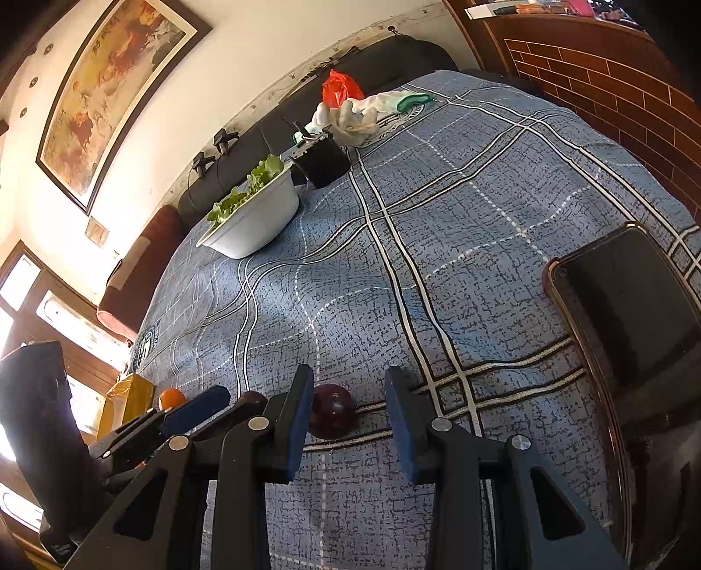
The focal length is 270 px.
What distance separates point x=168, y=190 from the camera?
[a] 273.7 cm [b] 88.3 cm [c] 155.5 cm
c
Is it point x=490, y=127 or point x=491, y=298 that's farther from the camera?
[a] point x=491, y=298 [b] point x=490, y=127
b
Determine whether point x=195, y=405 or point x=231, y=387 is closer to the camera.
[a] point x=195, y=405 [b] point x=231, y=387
a
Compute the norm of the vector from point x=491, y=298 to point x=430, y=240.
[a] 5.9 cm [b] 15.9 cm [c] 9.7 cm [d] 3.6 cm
a
